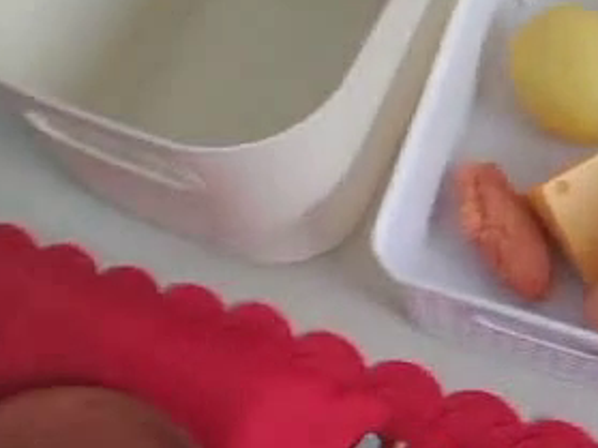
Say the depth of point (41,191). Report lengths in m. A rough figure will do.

It's roughly 0.55 m from the lens.

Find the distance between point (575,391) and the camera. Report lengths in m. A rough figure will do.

That's 0.47 m.

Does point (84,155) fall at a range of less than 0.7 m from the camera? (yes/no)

yes

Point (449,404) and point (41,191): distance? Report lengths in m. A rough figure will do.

approx 0.24 m

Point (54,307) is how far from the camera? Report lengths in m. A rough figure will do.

Depth: 0.52 m.

